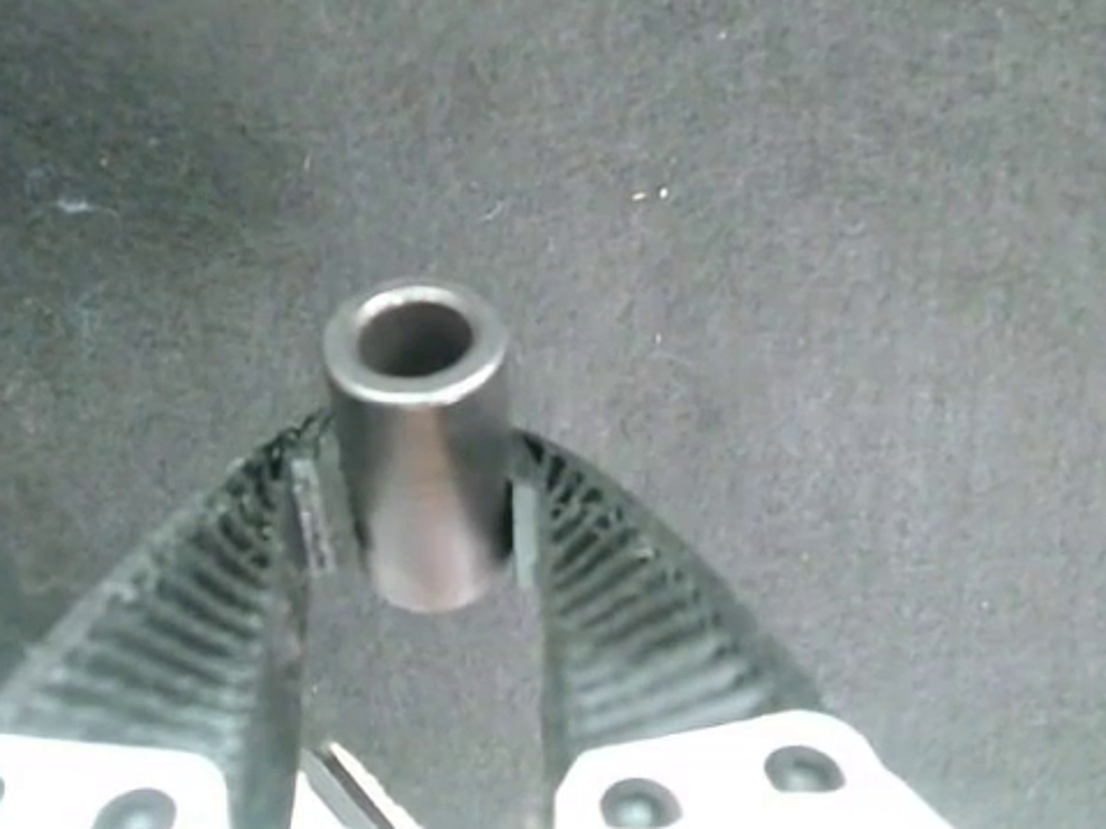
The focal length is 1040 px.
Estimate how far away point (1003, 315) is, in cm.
18.7
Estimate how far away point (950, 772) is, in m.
0.207
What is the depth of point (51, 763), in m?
0.074
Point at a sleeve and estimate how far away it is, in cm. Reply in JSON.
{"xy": [416, 432], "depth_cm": 10.4}
